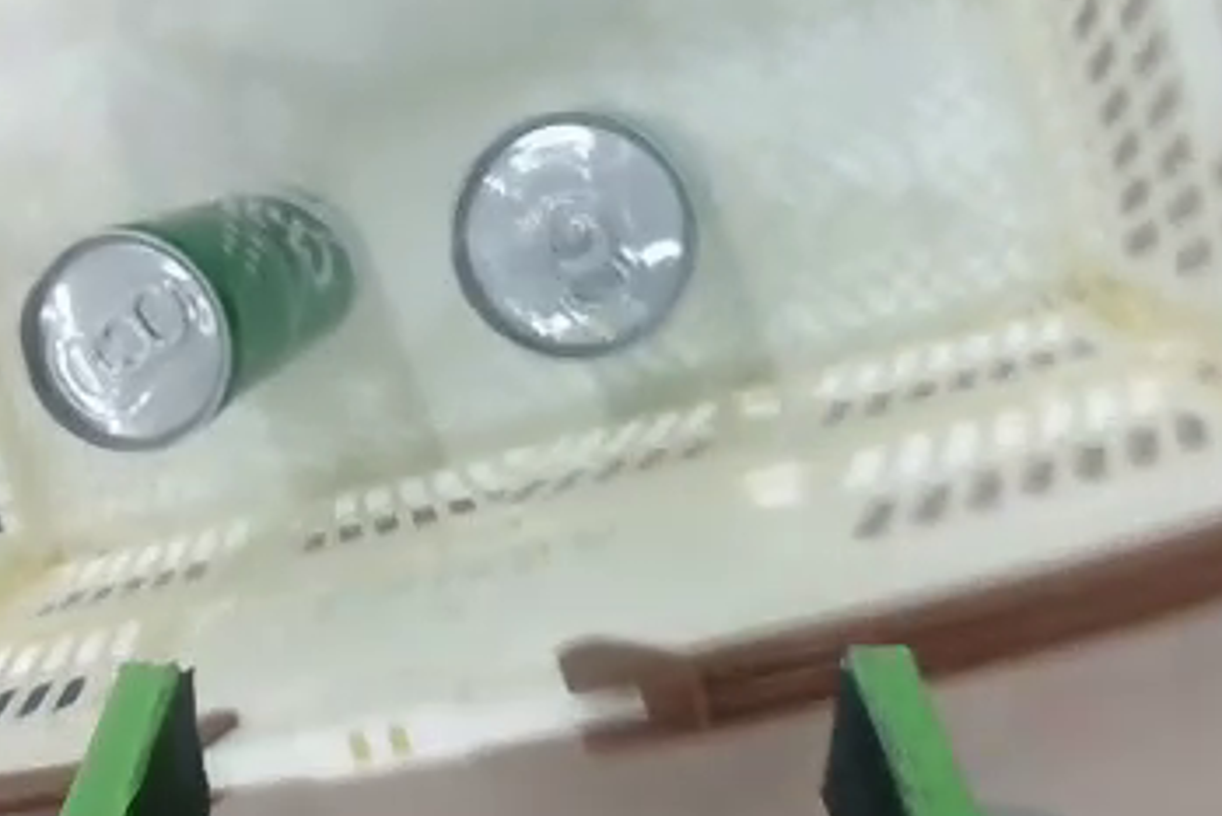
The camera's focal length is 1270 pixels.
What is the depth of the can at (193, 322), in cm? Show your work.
Actual size ≈ 4.4 cm
Endpoints: (129, 226), (240, 392)
Size in pixels = √((240 - 129)² + (392 - 226)²) = 200 px
Depth = focal length × actual size / size in pixels = 1270 × 4.4 / 200 = 27.9 cm
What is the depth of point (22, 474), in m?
0.432
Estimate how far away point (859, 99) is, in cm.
35.7
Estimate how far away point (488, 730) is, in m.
0.208
